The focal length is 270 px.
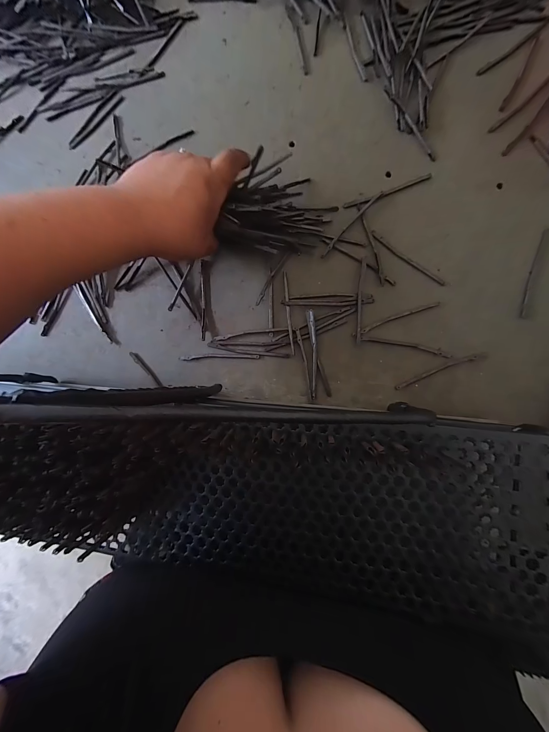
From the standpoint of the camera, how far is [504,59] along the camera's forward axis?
0.300 meters

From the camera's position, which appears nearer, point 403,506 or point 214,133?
point 403,506

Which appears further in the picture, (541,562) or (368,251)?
(368,251)

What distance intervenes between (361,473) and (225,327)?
0.212 metres

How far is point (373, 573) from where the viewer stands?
0.698 ft

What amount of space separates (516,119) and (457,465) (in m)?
0.370

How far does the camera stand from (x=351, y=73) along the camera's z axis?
316mm

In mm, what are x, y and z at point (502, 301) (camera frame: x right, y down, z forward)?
(238, -67, 286)

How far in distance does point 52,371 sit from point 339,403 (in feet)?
1.209

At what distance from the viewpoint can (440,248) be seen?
297 mm

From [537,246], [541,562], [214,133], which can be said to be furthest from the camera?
[214,133]

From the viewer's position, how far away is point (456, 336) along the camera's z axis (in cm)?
29.4

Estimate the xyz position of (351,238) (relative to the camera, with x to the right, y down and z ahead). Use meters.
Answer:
(0.087, -0.143, 0.307)

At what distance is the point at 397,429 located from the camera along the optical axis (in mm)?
215

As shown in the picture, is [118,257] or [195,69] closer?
[118,257]

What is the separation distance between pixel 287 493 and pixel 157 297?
0.888 ft

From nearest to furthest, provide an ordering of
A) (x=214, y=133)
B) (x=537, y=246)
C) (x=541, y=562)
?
1. (x=541, y=562)
2. (x=537, y=246)
3. (x=214, y=133)

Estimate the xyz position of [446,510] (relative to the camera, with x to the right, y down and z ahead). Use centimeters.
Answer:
(12.9, 10.9, 20.6)

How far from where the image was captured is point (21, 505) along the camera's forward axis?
0.227m

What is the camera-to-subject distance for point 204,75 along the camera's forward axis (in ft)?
1.135

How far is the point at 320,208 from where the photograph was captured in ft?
1.029

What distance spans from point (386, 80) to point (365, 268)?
0.699 feet

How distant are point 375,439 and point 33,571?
1246 mm
